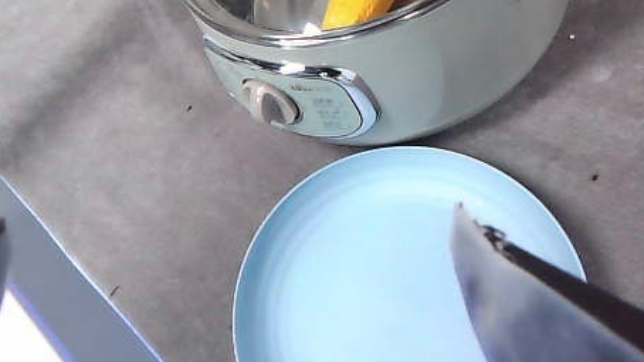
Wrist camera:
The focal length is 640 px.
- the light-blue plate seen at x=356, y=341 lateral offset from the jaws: 7.2cm to the right
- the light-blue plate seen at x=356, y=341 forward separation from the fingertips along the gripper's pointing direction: 18.9cm
